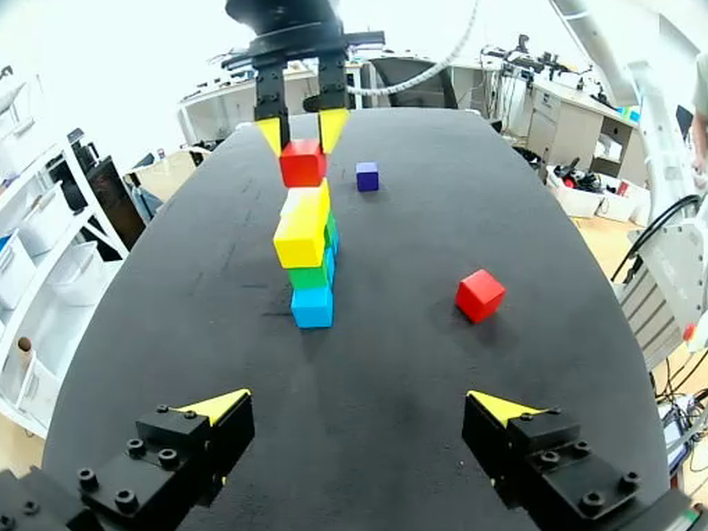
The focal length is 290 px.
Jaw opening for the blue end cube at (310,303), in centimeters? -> Roughly 3.5 cm.
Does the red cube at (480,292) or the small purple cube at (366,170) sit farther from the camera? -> The small purple cube.
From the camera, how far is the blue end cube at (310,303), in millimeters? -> Roughly 237 mm.
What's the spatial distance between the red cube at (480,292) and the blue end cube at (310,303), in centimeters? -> Roughly 14.2 cm.
